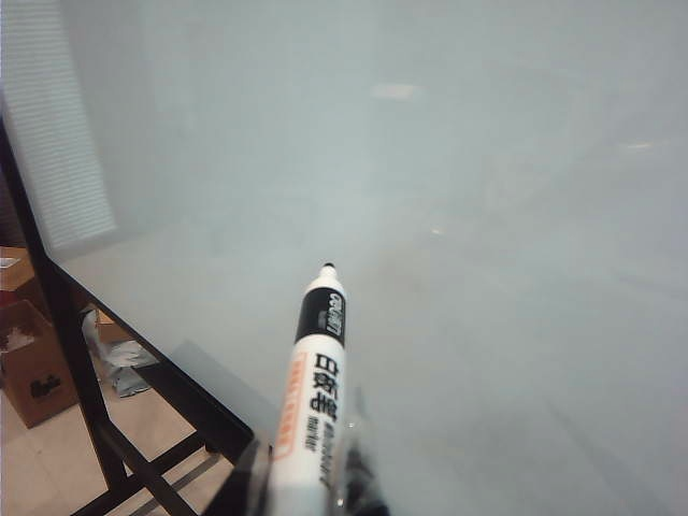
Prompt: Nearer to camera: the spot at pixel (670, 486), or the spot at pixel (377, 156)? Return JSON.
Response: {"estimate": "spot at pixel (670, 486)"}

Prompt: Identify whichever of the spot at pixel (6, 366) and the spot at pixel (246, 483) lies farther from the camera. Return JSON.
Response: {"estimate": "spot at pixel (6, 366)"}

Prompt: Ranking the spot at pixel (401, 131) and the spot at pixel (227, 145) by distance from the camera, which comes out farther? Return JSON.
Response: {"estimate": "spot at pixel (227, 145)"}

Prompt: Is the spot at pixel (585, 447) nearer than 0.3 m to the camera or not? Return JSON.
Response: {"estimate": true}

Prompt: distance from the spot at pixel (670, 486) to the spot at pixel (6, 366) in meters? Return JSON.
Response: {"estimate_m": 1.589}

